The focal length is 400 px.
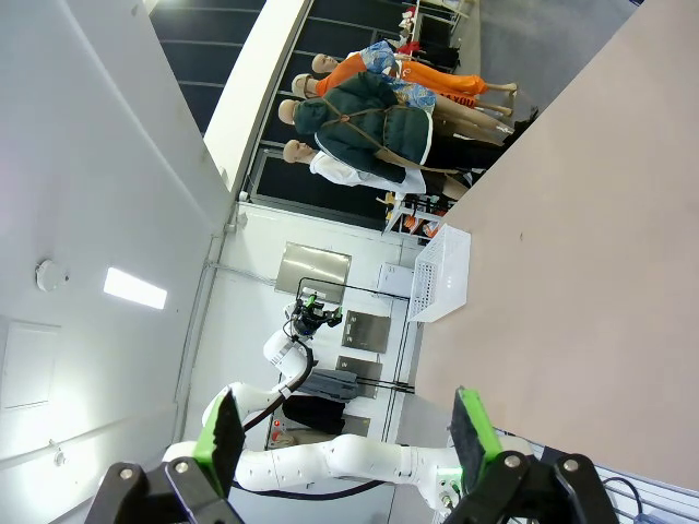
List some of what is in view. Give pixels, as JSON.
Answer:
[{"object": "basket", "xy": [442, 274]}]

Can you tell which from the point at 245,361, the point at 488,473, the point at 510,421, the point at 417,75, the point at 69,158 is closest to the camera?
the point at 488,473

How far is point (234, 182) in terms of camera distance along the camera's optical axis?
385.0 cm

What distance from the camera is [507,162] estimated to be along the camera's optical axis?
823 millimetres

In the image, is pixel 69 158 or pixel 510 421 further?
pixel 69 158

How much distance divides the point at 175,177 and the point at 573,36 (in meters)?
2.892

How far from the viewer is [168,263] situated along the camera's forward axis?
2843mm

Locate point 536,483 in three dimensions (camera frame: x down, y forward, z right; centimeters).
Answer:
(5.2, 8.2, 4.6)

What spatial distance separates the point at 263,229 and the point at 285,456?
3447 millimetres

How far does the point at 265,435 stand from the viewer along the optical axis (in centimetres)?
378.3

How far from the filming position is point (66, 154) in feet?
4.652

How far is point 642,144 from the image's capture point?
1.253 feet

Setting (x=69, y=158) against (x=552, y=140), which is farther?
(x=69, y=158)

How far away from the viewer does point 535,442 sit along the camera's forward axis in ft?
1.666

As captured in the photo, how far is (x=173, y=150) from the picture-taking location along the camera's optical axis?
252.4cm

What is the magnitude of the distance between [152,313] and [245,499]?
83.56 inches

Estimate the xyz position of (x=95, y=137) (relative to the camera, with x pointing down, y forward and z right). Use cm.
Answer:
(-69.9, 161.1, -128.4)

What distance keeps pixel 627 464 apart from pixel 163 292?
3051 millimetres
